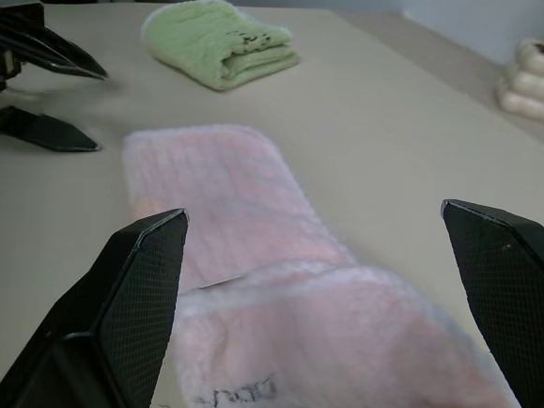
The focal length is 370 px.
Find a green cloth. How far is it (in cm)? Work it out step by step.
Position in the image: (204, 38)
Edge pixels: (151, 14), (276, 71)
Apparent size = sqrt((276 - 151)^2 + (71 - 14)^2) = 137 px
Actual size ≈ 15.5 cm
Distance from the camera = focal length * actual size / apparent size = 370 * 15.5 / 137 = 41.9 cm
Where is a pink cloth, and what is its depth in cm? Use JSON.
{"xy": [320, 337], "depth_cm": 19.0}
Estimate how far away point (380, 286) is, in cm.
21.2
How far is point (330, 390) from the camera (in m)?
0.17
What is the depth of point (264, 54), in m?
0.44
